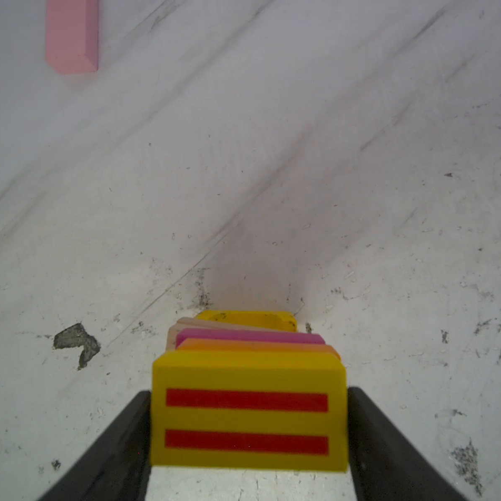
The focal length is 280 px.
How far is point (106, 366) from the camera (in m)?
0.186
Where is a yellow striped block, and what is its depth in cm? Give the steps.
Pixel: (248, 418)
Edge pixels: (151, 405), (346, 412)
Apparent span = sqrt((346 - 151)^2 + (412 - 405)^2) = 195 px
Actual span: about 5.7 cm
Distance = focal length * actual span / apparent span = 280 * 5.7 / 195 = 8.2 cm
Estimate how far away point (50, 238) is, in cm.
19.6
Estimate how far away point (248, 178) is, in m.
0.192
